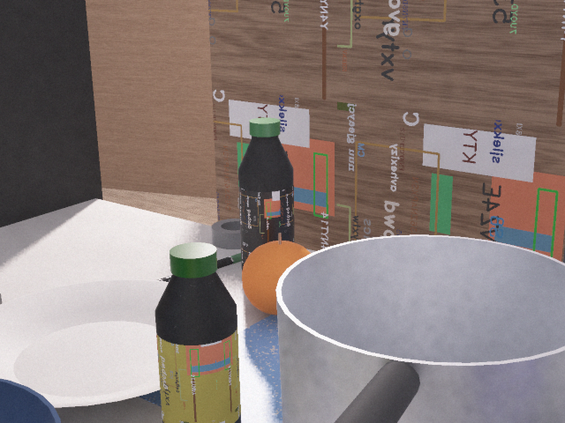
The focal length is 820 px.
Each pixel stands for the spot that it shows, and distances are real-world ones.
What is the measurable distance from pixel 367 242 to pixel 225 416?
15.9 centimetres

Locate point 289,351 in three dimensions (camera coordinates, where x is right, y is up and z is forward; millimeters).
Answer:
(4, -82, 479)

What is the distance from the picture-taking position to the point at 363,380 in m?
0.431

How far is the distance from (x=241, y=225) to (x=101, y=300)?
0.157 m

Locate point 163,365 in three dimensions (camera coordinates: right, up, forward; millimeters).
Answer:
(-77, -99, 532)

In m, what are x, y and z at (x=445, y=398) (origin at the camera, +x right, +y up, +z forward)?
(0.084, -0.096, 0.418)

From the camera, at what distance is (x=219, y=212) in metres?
1.348

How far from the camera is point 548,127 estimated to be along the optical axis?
3.203 ft

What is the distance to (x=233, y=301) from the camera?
21.14 inches

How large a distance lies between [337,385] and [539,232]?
2.125 feet

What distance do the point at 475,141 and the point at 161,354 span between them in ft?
2.065

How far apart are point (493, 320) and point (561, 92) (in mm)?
457

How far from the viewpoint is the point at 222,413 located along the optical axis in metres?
0.538

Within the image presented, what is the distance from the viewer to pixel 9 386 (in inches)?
20.84

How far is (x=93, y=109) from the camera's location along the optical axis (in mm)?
1083

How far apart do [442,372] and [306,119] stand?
81.0 centimetres

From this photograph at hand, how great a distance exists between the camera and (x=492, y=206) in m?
1.048

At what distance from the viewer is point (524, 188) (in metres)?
1.014
